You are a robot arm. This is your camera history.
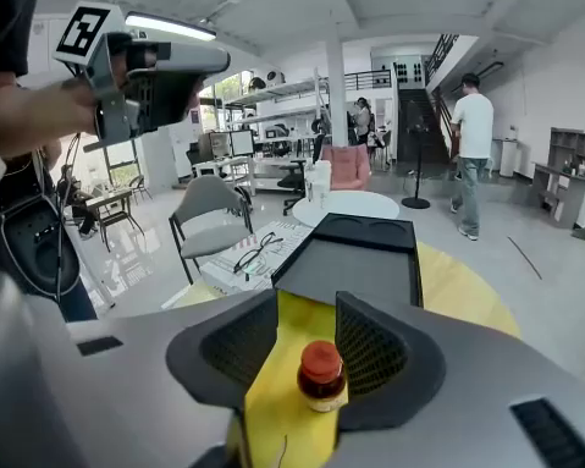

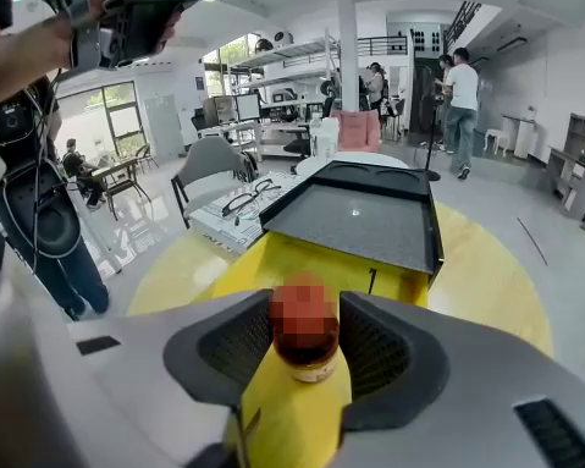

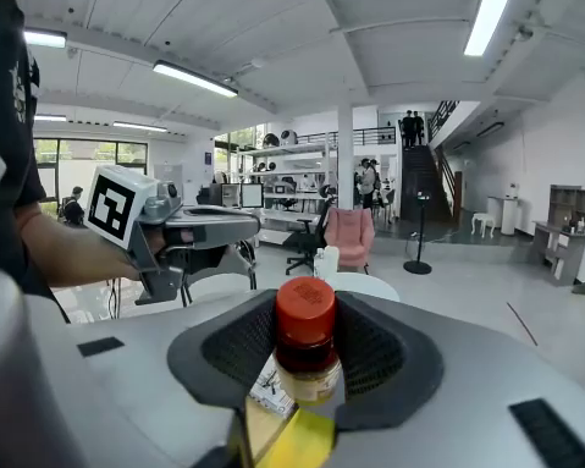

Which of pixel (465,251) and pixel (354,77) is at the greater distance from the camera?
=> Pixel (465,251).
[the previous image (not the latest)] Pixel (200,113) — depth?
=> 312 centimetres.
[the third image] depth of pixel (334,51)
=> 160 centimetres.
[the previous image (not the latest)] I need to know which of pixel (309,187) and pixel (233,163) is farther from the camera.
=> Pixel (233,163).
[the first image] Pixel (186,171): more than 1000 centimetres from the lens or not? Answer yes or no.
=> No.
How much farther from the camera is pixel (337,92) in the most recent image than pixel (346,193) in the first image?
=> 168 centimetres.
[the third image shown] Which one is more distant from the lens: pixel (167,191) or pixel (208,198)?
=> Pixel (208,198).
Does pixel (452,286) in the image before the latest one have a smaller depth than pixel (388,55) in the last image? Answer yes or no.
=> Yes.
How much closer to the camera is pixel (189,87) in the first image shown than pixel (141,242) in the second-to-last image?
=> 179 centimetres.
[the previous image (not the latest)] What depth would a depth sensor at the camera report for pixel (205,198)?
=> 116 centimetres.
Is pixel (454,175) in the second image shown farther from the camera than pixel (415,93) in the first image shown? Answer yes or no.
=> No.
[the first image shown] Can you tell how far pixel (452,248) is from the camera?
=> 146 centimetres.
